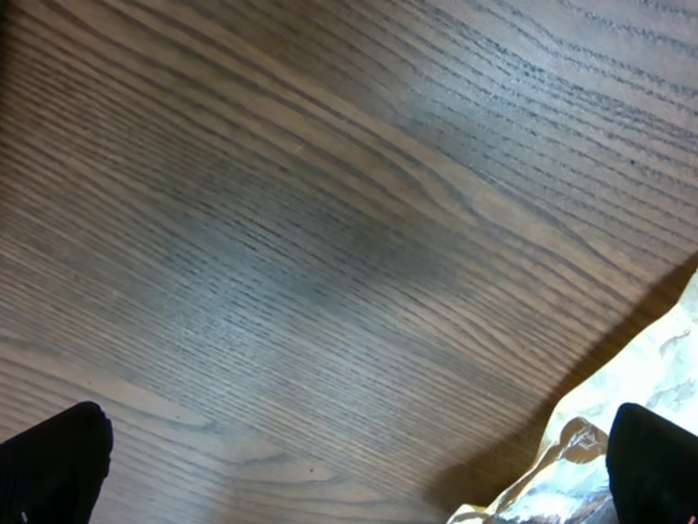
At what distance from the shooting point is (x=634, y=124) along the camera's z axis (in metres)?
0.17

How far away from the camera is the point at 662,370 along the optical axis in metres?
0.19

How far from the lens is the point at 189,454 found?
0.24m

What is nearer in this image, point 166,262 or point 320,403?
point 166,262

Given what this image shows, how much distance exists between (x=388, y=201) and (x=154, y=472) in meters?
0.19

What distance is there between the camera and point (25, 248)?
0.20m

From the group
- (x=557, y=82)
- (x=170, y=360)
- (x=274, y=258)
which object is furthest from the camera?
(x=170, y=360)

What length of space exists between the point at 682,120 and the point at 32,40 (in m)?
0.23

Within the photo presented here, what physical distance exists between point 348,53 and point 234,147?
0.178 feet

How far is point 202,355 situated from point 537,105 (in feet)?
0.57

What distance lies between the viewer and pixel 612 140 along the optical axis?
17.1 centimetres

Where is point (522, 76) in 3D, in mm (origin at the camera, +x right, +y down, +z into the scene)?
(61, -65, 165)

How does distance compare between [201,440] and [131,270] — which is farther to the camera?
[201,440]

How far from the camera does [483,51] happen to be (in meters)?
0.16

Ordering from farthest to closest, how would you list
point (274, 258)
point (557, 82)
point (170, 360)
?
point (170, 360) → point (274, 258) → point (557, 82)

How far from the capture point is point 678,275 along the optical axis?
190mm

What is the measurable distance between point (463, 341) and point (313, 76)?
0.412 ft

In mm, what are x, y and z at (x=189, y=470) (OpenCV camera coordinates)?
(-84, 110, 248)

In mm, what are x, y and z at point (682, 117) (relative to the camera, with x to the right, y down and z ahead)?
(120, -52, 167)

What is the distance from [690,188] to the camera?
177 millimetres

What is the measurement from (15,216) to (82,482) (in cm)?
15.4

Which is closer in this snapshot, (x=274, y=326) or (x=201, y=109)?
(x=201, y=109)

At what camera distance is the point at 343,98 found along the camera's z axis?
17.0cm
